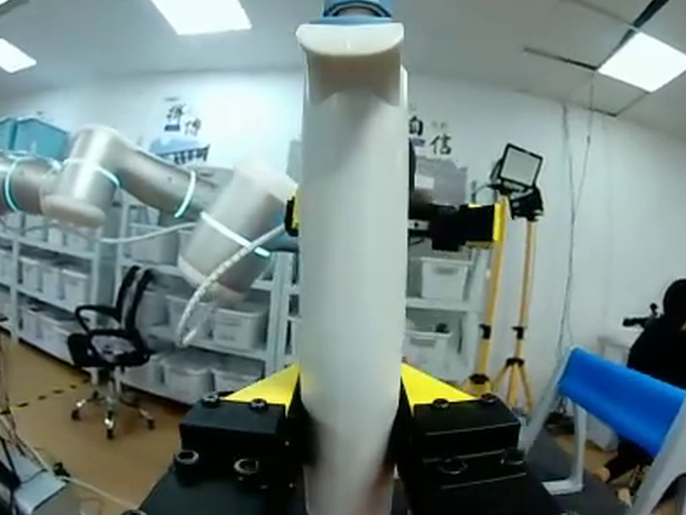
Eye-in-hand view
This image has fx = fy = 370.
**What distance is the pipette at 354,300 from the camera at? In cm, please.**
Around 8.0 centimetres.

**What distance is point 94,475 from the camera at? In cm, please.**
Around 117.5 centimetres.

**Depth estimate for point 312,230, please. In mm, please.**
Around 81 millimetres.

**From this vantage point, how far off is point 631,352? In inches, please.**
Around 51.4 inches.

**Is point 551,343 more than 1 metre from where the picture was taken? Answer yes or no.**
Yes.

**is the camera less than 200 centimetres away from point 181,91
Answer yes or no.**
No.

